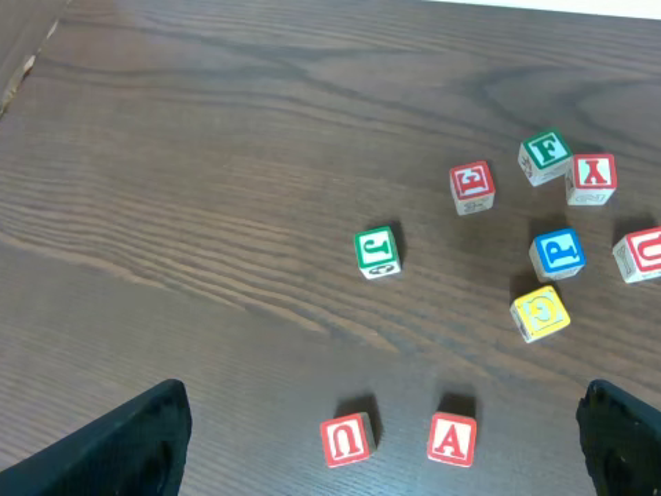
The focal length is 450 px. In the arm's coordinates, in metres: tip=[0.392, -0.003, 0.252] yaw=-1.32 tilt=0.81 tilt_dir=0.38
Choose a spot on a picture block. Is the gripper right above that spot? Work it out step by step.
Picture block: pixel (474, 190)
Where the gripper would land: (426, 408)
Gap right in the image ≈ 0.044 m
Gap up in the image ≈ 0.162 m
Image right, in the arm's axes = (cos(yaw), sin(yaw)) = (cos(-1.32), sin(-1.32)) = (0.248, -0.969)
Image up, in the arm's axes = (-sin(yaw), cos(yaw)) = (0.969, 0.248)
Move = gap right * image right + gap up * image up = 0.044 * (0.248, -0.969) + 0.162 * (0.969, 0.248) = (0.168, -0.002) m
New position = tip + move = (0.392, -0.003) + (0.168, -0.002) = (0.560, -0.005) m
Distance to move = sqrt(0.168^2 + (-0.002)^2) = 0.168 m
Lined up (within 0.02 m)? 0.168 >= 0.02, so no
